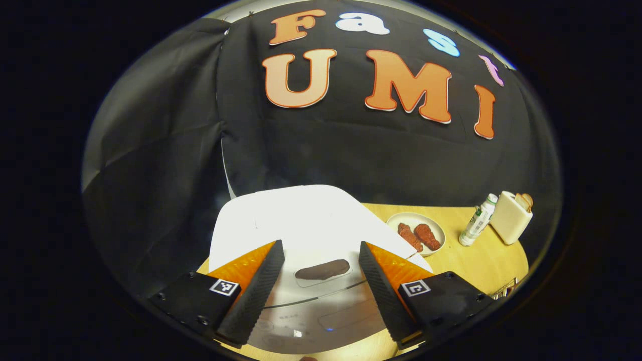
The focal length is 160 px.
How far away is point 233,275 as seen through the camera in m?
0.081

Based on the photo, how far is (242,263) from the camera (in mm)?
99

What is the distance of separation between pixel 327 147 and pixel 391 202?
398 mm

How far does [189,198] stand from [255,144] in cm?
43.9

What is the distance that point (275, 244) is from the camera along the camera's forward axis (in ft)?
0.477

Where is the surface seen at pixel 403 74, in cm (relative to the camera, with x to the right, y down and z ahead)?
(31.1, -45.8, 40.9)

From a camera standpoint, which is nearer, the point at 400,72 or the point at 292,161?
the point at 400,72

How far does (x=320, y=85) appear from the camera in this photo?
51.2 cm

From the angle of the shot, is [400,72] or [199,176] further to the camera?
[199,176]

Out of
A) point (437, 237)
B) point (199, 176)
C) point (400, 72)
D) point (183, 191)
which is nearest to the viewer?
point (437, 237)

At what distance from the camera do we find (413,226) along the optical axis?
17.08 inches

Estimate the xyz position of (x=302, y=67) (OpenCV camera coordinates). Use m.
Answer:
(-0.070, -0.528, 0.487)

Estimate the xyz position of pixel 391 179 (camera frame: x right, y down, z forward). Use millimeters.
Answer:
(297, -13, 622)

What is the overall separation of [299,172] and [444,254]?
2.183 ft

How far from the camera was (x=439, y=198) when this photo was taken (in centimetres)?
59.9

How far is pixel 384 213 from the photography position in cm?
52.8

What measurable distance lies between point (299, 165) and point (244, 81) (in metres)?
0.565

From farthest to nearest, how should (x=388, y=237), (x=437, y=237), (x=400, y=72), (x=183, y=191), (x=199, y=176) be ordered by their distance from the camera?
(x=199, y=176), (x=183, y=191), (x=400, y=72), (x=437, y=237), (x=388, y=237)

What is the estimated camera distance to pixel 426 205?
633 mm

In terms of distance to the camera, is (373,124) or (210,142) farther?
(210,142)

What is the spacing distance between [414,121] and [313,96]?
40.3 centimetres

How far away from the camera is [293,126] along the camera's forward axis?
0.622m

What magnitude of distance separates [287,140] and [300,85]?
273 mm
